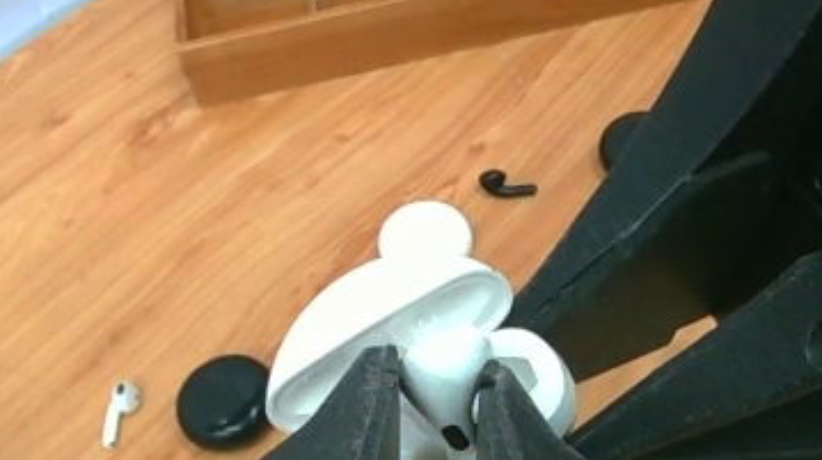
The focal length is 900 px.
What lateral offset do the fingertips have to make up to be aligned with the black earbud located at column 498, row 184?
2.6 centimeters to the right
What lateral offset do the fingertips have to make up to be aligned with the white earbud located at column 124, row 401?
15.8 centimeters to the left
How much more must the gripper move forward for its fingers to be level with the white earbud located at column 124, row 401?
14.5 centimeters
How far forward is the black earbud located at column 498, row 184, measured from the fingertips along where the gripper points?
27.6 centimeters
